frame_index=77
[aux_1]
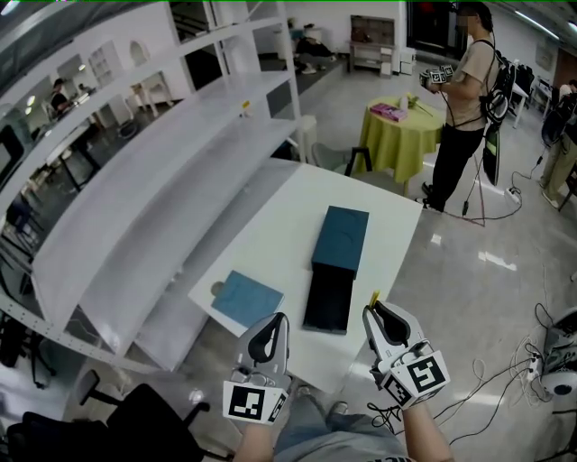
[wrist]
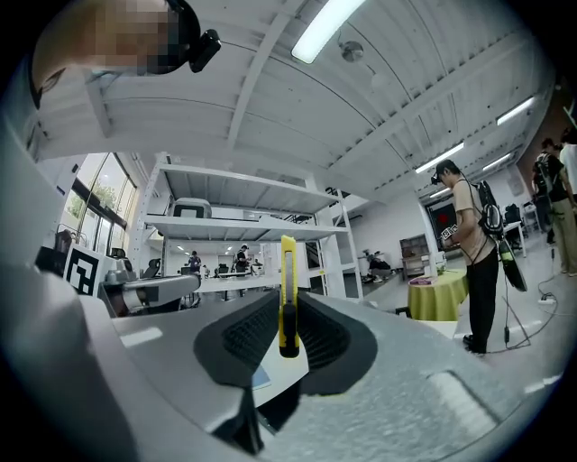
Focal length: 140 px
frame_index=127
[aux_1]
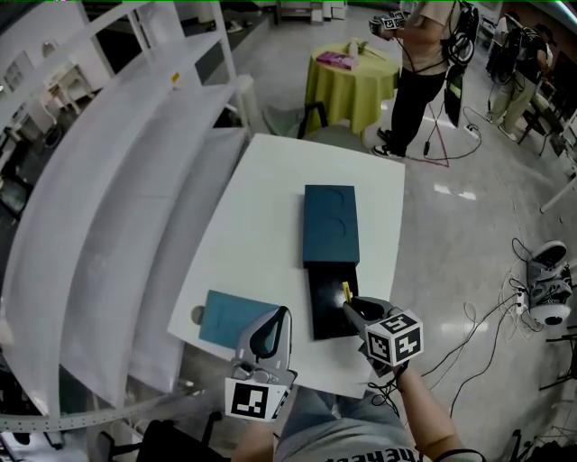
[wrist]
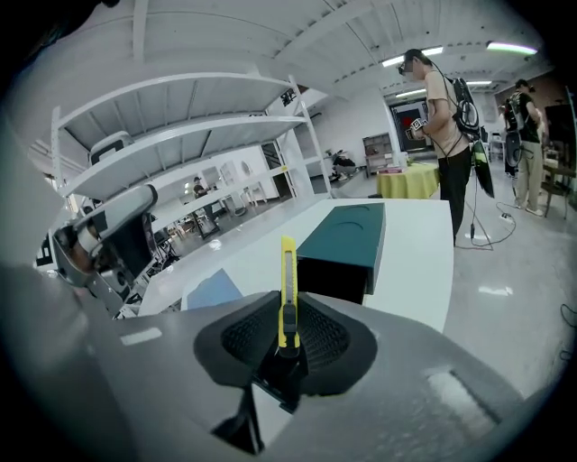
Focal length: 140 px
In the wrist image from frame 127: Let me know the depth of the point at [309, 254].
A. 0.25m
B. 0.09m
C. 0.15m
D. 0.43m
A
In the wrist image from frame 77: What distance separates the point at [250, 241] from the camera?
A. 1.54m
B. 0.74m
A
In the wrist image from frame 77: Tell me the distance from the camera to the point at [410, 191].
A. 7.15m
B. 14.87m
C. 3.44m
C
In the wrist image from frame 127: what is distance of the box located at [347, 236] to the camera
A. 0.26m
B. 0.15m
A
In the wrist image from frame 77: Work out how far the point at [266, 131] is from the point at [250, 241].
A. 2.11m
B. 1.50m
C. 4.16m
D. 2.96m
B
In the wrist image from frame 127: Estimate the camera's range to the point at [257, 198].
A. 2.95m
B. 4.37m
B
